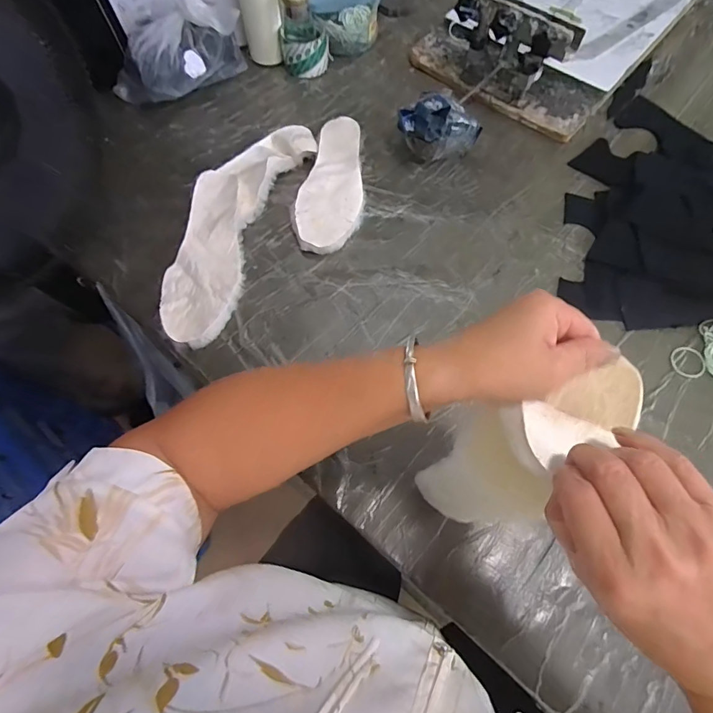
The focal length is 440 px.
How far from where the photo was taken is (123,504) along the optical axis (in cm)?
25.4

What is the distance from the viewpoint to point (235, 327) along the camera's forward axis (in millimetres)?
581

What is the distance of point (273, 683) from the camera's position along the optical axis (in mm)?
250

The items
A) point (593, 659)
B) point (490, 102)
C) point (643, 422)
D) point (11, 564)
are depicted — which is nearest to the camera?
point (11, 564)

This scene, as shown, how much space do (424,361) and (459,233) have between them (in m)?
0.427

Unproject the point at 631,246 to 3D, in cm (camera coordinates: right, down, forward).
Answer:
(39.1, -15.6, 59.2)

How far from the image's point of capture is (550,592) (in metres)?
0.426

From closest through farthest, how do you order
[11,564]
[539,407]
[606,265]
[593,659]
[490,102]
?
[11,564] → [539,407] → [593,659] → [606,265] → [490,102]

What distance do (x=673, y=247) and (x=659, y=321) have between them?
0.114m

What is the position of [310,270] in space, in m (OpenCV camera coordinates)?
(-0.062, -0.121, 0.620)

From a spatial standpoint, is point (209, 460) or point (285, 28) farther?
point (285, 28)

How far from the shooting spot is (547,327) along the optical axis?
262 mm

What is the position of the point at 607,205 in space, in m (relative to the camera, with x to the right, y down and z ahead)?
(0.382, -0.229, 0.634)

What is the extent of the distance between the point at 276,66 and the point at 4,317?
67.3 cm

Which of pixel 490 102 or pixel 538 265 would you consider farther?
pixel 490 102

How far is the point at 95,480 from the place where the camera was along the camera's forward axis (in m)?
0.264

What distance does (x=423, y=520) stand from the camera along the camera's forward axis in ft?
1.527

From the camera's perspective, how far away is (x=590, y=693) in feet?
1.276

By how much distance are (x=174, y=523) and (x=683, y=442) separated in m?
0.531

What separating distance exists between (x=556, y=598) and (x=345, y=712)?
0.276 meters

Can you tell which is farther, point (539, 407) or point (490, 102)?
point (490, 102)

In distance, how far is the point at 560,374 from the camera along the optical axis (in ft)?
0.854

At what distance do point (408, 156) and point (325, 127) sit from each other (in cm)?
14.2
